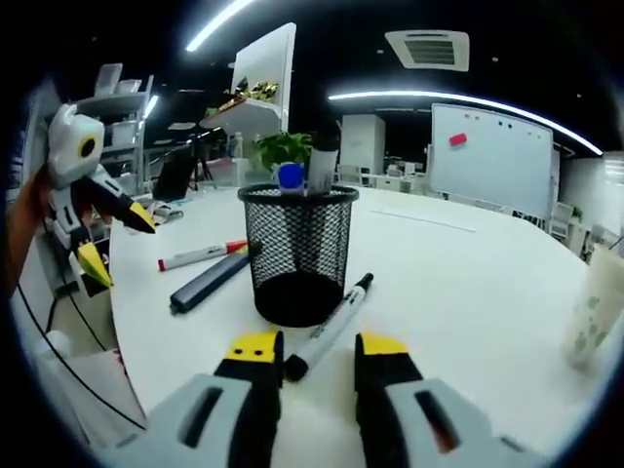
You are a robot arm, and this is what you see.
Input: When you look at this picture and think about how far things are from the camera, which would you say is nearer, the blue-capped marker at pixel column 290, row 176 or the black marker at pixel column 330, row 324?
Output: blue-capped marker
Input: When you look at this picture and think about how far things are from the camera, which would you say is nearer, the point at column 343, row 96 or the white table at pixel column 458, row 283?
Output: white table at pixel column 458, row 283
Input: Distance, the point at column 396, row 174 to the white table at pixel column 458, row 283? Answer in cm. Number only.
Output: 568.5
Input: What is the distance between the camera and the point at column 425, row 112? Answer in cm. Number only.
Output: 433.5
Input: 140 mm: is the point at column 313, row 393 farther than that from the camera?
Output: no
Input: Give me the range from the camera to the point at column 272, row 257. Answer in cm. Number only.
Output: 12.7
